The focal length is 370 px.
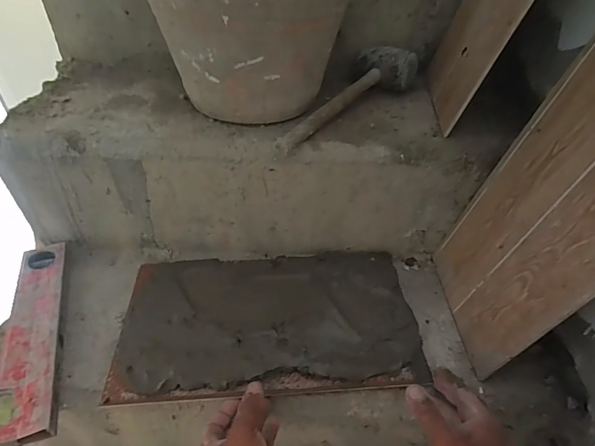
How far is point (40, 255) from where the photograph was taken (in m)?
0.559

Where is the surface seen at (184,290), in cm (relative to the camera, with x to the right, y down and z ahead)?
(-16.4, 9.7, 53.5)

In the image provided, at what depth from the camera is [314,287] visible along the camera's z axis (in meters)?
0.535

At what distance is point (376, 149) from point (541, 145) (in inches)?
7.46

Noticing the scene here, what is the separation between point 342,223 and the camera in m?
0.571

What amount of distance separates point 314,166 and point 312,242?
0.150 meters

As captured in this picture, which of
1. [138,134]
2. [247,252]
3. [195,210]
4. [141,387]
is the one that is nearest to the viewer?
[141,387]

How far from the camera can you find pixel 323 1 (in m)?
0.410

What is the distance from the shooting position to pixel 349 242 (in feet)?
1.963

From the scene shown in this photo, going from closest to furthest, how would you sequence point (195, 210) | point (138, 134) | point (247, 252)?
point (138, 134), point (195, 210), point (247, 252)

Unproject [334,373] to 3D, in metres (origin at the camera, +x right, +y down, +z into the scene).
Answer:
(0.045, 0.183, 0.450)

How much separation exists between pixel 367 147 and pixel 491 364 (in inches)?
12.31

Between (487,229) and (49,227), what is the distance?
2.121ft

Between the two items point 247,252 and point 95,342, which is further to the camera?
point 247,252

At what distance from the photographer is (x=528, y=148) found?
44.7 cm

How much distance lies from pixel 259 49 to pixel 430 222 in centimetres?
35.1

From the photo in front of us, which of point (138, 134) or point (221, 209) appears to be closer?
point (138, 134)

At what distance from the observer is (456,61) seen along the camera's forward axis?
0.523 meters

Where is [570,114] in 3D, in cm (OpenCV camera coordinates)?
(29.4, -11.7, 39.6)

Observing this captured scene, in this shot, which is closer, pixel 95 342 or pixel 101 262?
pixel 95 342

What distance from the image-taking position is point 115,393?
432 mm

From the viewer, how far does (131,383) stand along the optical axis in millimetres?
436

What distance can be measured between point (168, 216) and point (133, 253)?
9.9 cm
